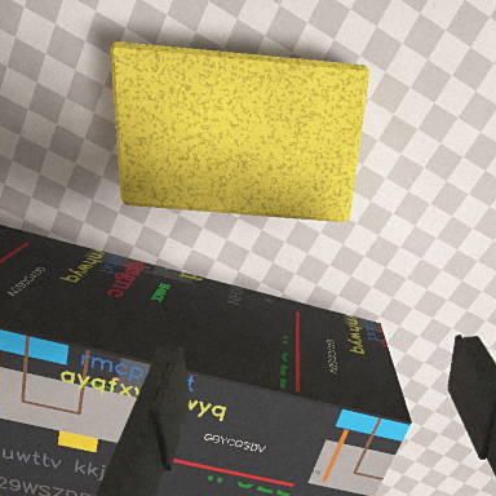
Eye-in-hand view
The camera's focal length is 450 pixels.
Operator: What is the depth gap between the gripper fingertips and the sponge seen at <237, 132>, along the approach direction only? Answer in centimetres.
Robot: 7.2 centimetres ahead.
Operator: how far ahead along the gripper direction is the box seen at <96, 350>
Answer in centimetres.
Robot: I'd say 3.0 centimetres.
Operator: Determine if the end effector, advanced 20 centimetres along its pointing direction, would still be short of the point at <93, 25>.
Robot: no
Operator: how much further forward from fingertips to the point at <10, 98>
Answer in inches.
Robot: About 4.3 inches.
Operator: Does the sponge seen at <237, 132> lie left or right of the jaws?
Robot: Left, no doubt.
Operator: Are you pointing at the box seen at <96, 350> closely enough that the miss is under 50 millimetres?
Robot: no
